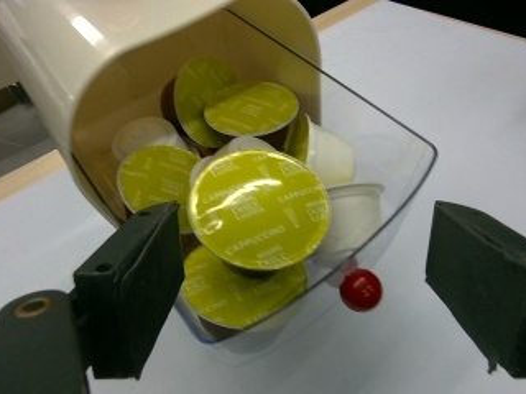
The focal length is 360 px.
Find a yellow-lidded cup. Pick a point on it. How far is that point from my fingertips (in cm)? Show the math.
Where the fingertips would meet: pixel (308, 217), depth: about 11.2 cm
Yellow-lidded cup: pixel (257, 204), depth: about 12.6 cm
Ahead = object depth - fingertip depth = 12.6 - 11.2 = 1.4 cm
Right of the fingertips: about -1.7 cm
Down from the fingertips: about -0.4 cm
Straight-line distance = sqrt(ahead^2 + right^2 + down^2) = sqrt(1.4^2 + (-1.7)^2 + (-0.4)^2) = 2.2 cm
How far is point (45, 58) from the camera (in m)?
0.145
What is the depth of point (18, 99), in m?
1.874
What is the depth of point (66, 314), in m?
0.060
